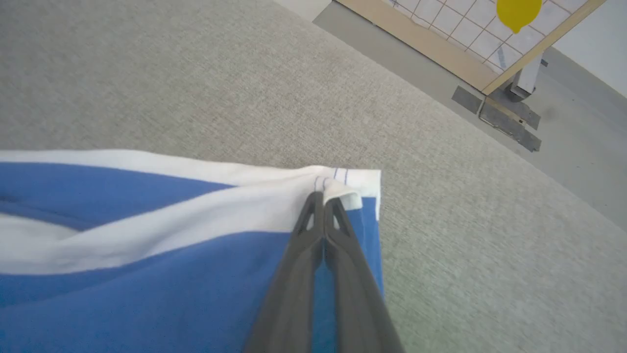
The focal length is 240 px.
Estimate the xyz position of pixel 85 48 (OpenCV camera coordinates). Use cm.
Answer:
(-12.4, -6.9, 12.5)

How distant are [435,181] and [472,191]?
0.02 m

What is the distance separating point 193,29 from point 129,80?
47mm

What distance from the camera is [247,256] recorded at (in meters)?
0.10

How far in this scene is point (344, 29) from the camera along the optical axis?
2.083ft

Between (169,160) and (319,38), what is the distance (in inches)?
4.56

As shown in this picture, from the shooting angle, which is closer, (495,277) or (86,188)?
(86,188)

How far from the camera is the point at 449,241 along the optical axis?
0.12m

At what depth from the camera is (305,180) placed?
11.1cm

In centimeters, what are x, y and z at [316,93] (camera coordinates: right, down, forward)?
(0.1, -4.6, 13.7)

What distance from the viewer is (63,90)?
0.12 m

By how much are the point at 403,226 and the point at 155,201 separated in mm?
111

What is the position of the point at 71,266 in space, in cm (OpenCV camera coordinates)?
(-8.8, 3.3, 8.4)

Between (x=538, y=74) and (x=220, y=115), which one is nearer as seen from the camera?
(x=220, y=115)

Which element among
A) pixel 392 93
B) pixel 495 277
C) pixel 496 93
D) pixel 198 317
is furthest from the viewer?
pixel 496 93

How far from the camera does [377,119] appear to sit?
0.456ft

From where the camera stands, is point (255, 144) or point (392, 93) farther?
point (392, 93)

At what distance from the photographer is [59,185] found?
0.09 m

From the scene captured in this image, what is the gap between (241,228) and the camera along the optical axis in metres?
0.10

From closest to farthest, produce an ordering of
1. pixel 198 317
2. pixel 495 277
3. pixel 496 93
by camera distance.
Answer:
pixel 198 317, pixel 495 277, pixel 496 93

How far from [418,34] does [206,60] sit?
1.999 ft

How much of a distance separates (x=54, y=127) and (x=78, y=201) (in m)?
0.05

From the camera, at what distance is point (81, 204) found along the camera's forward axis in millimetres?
91
